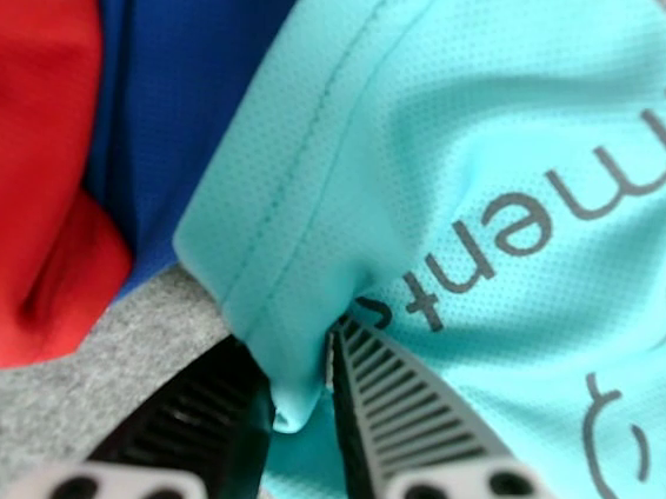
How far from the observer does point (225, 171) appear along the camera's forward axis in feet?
0.325

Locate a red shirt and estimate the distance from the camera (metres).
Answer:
(19, 134), 0.088 metres

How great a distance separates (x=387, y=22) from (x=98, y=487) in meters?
0.087

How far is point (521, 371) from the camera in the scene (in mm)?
115

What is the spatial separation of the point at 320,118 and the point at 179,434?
0.059 m

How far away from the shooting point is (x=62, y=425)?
12.1 cm

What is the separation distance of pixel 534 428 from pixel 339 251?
0.060 m

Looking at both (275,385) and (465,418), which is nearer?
(465,418)

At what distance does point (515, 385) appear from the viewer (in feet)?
0.387

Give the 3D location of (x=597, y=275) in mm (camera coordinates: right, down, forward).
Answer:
(55, 5, 112)

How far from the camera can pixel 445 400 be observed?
91 mm

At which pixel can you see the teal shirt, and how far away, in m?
[454,134], 0.100 m

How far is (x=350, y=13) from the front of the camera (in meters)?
0.095

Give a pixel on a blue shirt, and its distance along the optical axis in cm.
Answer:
(173, 64), 10.3 cm

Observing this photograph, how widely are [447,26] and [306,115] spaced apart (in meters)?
0.030

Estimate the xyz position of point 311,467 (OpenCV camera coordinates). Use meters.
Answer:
(-0.005, 0.047, 0.117)

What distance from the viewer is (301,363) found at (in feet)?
0.358

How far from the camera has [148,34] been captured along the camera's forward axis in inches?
3.99
